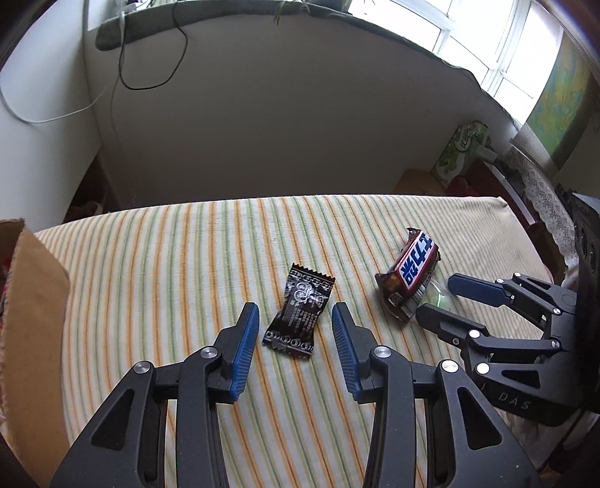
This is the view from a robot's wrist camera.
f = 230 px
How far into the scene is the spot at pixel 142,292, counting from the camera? ~12.4 centimetres
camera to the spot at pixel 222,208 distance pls ~17.4 centimetres
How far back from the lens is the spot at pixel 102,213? ~41.7 centimetres
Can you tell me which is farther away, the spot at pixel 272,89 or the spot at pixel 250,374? The spot at pixel 272,89
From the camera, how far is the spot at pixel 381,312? ~15.3 centimetres
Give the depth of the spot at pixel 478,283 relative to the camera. ~14.1 centimetres
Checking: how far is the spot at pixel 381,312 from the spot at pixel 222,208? ~14.4 centimetres
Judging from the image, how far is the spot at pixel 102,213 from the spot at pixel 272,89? ~50.5 centimetres
